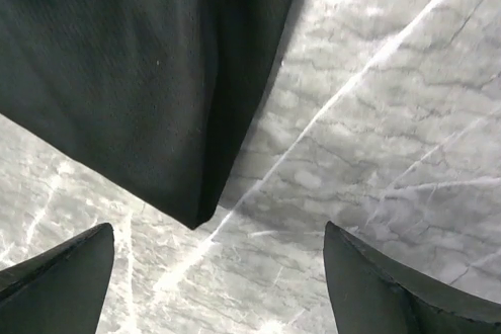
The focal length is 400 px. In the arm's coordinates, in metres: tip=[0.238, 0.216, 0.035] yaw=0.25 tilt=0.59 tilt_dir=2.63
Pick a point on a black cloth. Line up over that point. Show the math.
Black cloth: at (127, 52)
Spot straight below the gripper: (242, 206)
Offset right in the picture ≈ -0.042 m
Offset up in the picture ≈ 0.061 m
Picture right, in the arm's axes = (cos(yaw), sin(yaw)) = (cos(0.25), sin(0.25)) = (0.969, 0.247)
Picture up, in the arm's axes = (-sin(yaw), cos(yaw)) = (-0.247, 0.969)
Move = offset right × picture right + offset up × picture up = -0.042 × (0.969, 0.247) + 0.061 × (-0.247, 0.969) = (-0.056, 0.049) m
Target = tip + move = (0.238, 0.216) + (-0.056, 0.049) = (0.182, 0.265) m
Distance to move = √((-0.056)² + 0.049²) = 0.074 m
Lined up already (within 0.02 m)? 0.074 ≥ 0.02, so no
